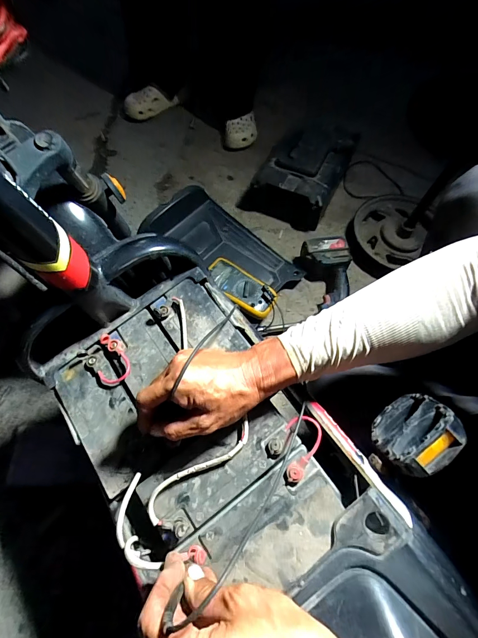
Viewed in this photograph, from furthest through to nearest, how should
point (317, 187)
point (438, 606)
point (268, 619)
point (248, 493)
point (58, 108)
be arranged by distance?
1. point (58, 108)
2. point (317, 187)
3. point (248, 493)
4. point (438, 606)
5. point (268, 619)

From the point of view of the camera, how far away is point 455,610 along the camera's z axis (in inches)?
9.78

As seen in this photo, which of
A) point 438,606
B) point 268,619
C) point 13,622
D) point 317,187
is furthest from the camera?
point 317,187

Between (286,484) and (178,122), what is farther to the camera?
(178,122)

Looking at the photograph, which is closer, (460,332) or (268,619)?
(268,619)

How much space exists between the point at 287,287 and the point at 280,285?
0.96 inches

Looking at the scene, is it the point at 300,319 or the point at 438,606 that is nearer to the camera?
the point at 438,606

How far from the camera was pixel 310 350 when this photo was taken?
0.313 m

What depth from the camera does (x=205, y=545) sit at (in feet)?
1.039

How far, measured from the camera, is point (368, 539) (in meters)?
0.279

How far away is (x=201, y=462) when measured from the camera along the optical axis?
342mm

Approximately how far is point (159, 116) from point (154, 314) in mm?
893

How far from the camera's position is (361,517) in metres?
0.286

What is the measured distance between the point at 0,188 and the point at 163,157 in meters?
0.844

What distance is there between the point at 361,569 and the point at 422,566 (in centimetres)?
4.9

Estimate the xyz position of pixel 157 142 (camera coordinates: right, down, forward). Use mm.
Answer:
(-260, -567, 1009)

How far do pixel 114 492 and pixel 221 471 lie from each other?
0.123 meters

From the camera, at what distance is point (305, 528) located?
299 millimetres

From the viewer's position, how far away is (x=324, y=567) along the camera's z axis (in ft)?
0.918

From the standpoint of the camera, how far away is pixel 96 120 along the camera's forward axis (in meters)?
1.029

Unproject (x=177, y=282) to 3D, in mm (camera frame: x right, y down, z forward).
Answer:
(-83, -49, 425)

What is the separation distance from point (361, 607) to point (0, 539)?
634 millimetres

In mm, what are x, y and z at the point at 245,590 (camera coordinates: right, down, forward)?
(5, 202, 235)
